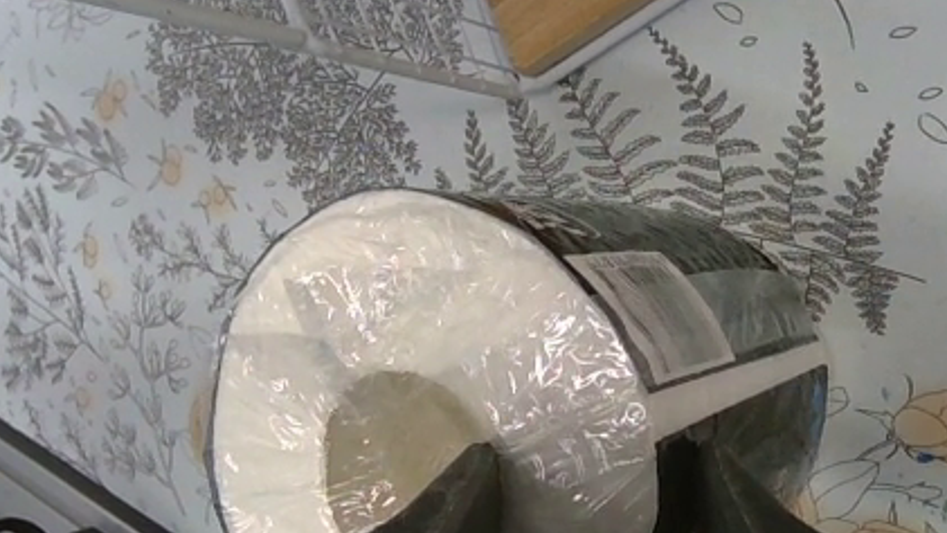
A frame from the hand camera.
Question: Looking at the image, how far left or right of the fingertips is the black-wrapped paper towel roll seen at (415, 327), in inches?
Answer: Left by 1.2 in

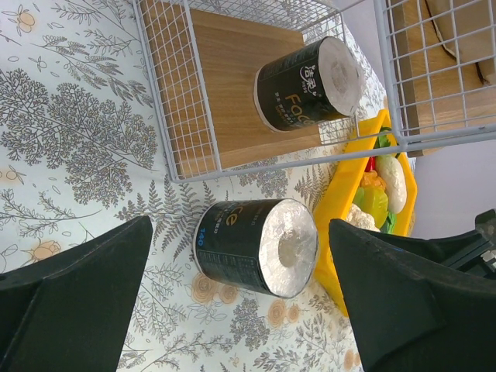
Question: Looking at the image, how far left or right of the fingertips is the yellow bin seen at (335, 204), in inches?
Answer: Right by 6.0 in

